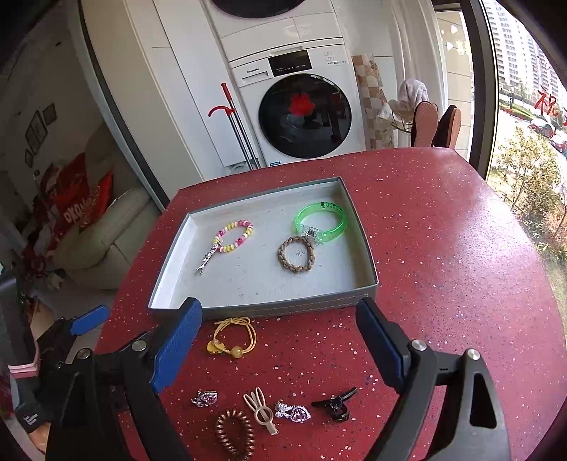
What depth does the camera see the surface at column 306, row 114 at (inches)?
Looks like 39.2 in.
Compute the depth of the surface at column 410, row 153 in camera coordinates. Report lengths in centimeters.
Estimated at 39.7 cm.
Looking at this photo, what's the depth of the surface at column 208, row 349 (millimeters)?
It's about 224 mm away.
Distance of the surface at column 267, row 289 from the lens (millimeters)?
267 mm, roughly.
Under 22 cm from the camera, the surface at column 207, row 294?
no
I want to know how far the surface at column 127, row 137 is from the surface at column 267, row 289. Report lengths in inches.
About 43.4 in.
